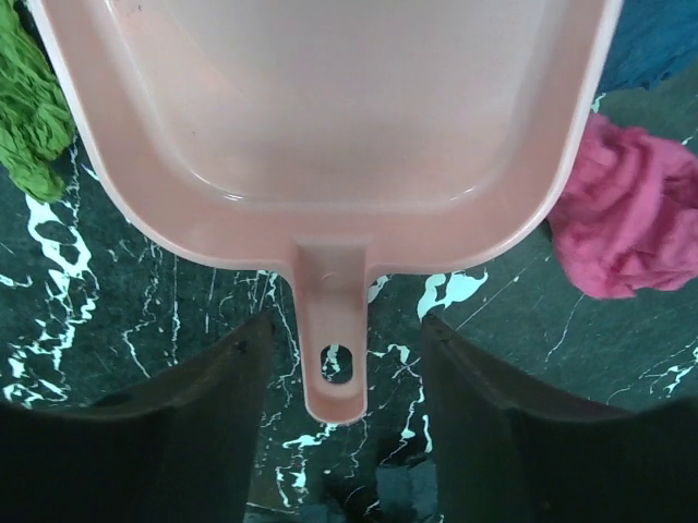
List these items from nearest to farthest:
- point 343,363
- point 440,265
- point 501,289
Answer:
point 440,265 → point 501,289 → point 343,363

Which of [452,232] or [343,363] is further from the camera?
[343,363]

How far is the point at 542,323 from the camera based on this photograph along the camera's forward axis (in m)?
0.185

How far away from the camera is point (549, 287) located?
176 millimetres

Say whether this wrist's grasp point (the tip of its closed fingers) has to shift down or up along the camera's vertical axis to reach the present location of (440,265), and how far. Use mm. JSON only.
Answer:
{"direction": "up", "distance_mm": 20}

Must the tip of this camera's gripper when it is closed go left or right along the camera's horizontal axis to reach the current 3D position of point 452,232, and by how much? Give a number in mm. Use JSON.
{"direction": "right", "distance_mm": 36}

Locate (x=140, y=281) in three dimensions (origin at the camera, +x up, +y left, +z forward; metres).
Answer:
(-0.007, 0.094, 0.191)

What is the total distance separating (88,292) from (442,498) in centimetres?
17.6

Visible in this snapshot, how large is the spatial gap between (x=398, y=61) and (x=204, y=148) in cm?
7.4

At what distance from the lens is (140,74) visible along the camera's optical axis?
132 mm

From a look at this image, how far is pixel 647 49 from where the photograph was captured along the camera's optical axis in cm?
10.7

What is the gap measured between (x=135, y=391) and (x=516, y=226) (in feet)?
0.361

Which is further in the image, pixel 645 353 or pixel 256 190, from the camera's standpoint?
pixel 645 353

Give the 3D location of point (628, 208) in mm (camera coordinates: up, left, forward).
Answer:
(17, -82, 124)

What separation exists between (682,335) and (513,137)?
0.122 m

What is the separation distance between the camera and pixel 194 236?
0.475ft

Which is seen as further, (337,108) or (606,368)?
(606,368)

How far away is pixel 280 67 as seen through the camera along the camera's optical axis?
0.139 metres

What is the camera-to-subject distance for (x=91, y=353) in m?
0.218

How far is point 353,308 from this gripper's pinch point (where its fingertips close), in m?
0.009

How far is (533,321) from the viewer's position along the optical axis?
0.608 ft

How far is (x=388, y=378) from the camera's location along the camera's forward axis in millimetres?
210

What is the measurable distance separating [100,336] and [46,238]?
5.5cm

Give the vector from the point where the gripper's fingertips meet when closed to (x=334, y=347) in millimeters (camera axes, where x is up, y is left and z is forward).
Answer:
(-19, 6, 53)

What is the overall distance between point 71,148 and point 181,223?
2.33 inches

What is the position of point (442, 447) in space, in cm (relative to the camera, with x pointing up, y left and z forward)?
(-4.8, -2.5, 11.3)

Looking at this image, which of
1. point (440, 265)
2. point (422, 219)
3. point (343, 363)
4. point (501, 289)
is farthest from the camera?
point (343, 363)
